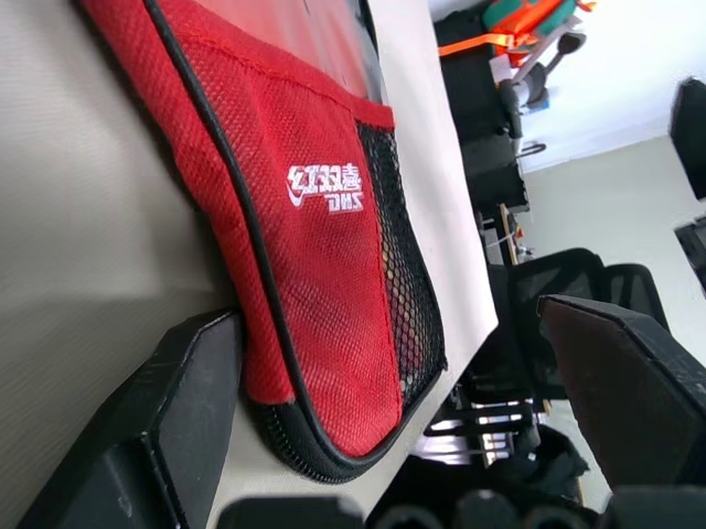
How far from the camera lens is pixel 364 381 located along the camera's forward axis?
0.13 m

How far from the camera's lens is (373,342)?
144mm

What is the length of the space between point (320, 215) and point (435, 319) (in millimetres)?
131

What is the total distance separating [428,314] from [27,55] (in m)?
0.19

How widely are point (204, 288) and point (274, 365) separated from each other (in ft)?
0.08

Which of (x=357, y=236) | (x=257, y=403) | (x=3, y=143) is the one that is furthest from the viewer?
(x=357, y=236)

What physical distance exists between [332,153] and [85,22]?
73 mm

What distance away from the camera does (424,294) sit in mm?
228

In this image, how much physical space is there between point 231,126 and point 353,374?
0.248 ft

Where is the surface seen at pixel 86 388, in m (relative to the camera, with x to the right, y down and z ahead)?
(-0.047, 0.022, 0.077)

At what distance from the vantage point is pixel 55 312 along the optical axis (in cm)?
7.4

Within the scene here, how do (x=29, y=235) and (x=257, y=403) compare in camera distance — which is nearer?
(x=29, y=235)

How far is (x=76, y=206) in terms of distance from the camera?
7.9 centimetres

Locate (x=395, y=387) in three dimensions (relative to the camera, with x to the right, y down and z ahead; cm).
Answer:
(1.5, 4.3, 15.7)

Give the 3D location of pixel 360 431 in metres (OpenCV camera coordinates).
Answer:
(0.002, 0.048, 0.127)

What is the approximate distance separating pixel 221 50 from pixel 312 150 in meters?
0.04

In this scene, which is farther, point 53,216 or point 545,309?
point 545,309

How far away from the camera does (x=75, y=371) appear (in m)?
0.07

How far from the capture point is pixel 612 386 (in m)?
0.08

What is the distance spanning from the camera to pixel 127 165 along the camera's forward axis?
0.09 m

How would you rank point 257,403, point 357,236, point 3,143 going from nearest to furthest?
point 3,143, point 257,403, point 357,236

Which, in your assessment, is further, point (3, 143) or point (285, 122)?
point (285, 122)

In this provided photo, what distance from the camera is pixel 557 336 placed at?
99 mm
